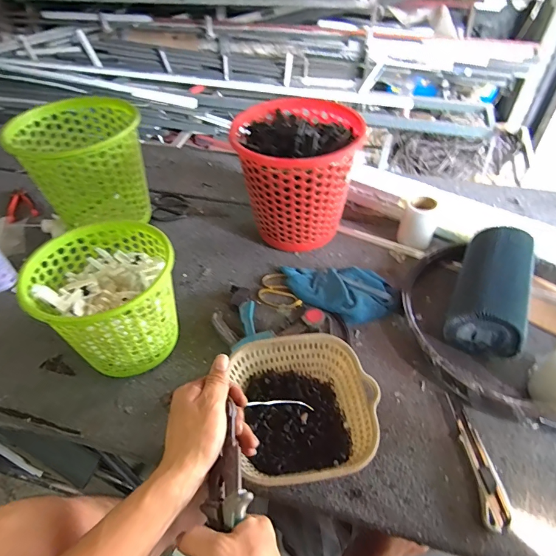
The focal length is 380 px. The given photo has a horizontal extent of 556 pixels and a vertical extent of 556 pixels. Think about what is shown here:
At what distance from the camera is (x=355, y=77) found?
2243mm

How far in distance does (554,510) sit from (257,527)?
1.328 ft

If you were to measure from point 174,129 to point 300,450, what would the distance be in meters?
2.031

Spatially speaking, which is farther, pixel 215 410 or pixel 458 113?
pixel 458 113

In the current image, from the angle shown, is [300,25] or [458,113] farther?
[458,113]

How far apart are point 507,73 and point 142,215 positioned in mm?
2203

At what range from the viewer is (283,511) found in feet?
2.607

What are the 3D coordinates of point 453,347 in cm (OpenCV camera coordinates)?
(30.8, 12.2, 66.4)

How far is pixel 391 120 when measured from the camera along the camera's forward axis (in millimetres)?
2087

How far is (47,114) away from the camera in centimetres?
82.7

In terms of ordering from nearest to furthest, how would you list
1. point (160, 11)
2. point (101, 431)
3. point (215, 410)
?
point (215, 410), point (101, 431), point (160, 11)

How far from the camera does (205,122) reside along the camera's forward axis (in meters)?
2.202

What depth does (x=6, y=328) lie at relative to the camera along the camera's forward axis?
0.715 metres

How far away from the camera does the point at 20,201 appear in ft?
3.320

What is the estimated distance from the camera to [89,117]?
878 millimetres

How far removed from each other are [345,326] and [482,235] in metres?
0.332

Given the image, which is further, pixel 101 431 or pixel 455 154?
pixel 455 154

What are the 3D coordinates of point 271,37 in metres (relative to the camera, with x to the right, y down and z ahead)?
(-0.037, -1.399, 2.196)

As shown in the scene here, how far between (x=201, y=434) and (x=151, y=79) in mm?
2573

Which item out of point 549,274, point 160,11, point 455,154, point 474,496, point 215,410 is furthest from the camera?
point 160,11

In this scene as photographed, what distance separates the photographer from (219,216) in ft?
3.087

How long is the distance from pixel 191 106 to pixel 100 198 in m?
1.613

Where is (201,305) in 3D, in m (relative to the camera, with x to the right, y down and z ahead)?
(-0.152, 0.055, 0.747)
